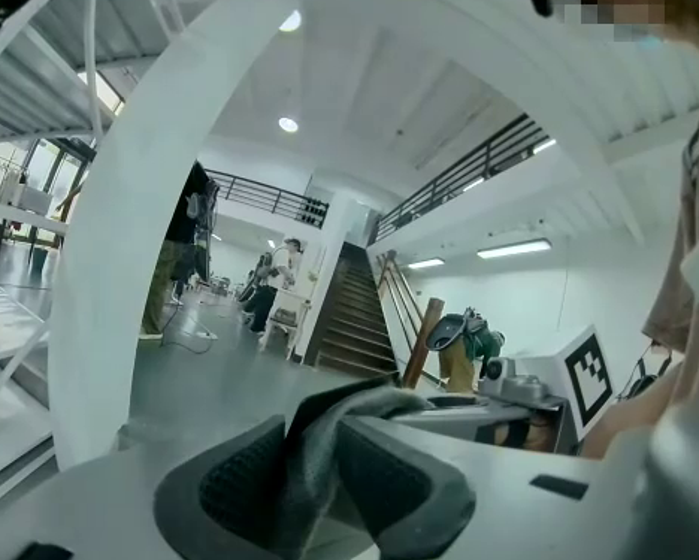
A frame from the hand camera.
Calculate the distance from the surface at (x=144, y=453) to the surface at (x=260, y=272). Round it.
That's roughly 9 ft.
How far does the surface at (x=432, y=242) sit from the surface at (x=271, y=274)? Round it.
Approximately 10 ft.
Depth to the surface at (x=200, y=375), please. Round it.
Depth: 4 ft.
Give me the range from the camera to the surface at (x=432, y=242). Round it.
Approximately 14 ft.
The surface at (x=384, y=272) — depth? Round it.
About 16 ft.
